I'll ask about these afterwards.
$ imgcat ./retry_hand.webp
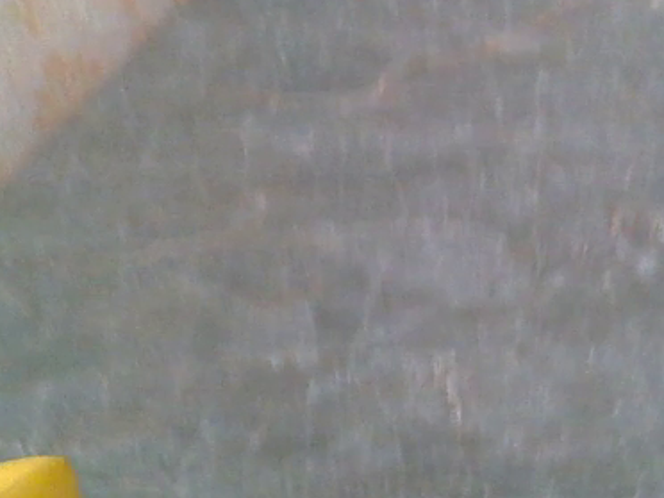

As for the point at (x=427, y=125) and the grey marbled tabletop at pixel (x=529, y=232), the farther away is the point at (x=427, y=125).
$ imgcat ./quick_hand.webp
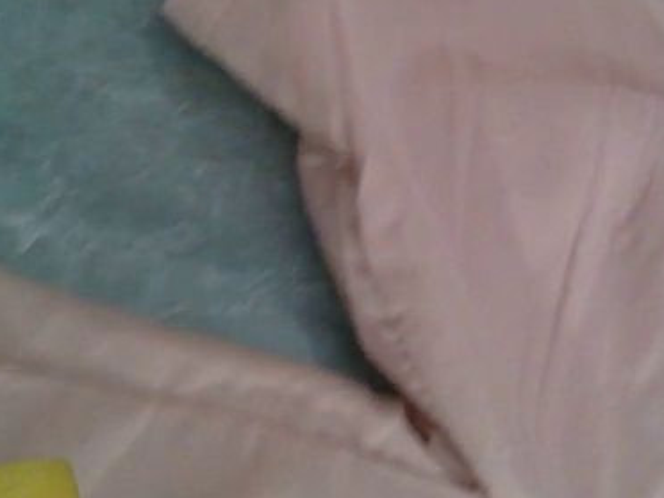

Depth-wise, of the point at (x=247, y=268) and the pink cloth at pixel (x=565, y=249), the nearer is the point at (x=247, y=268).
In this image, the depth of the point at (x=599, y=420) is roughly twenty-nine centimetres.
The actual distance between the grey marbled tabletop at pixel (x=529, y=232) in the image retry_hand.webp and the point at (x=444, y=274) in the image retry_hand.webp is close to four centimetres.
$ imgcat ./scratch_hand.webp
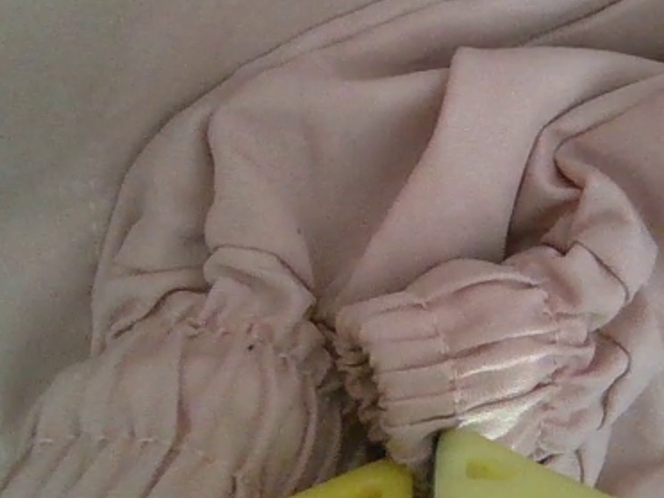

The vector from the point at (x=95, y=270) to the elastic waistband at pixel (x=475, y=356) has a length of six centimetres.
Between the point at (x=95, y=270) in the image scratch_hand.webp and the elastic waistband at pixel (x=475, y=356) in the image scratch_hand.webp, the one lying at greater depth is the point at (x=95, y=270) in the image scratch_hand.webp.
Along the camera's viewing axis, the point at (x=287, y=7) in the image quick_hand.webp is twenty-two centimetres out.
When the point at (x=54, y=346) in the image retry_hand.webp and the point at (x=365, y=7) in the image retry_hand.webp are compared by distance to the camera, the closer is the point at (x=54, y=346) in the image retry_hand.webp.
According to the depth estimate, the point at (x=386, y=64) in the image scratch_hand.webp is eleven centimetres from the camera.
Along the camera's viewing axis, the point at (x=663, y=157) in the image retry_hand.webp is twenty-seven centimetres out.
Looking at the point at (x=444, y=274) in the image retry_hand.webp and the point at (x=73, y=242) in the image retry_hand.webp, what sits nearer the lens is the point at (x=444, y=274) in the image retry_hand.webp.
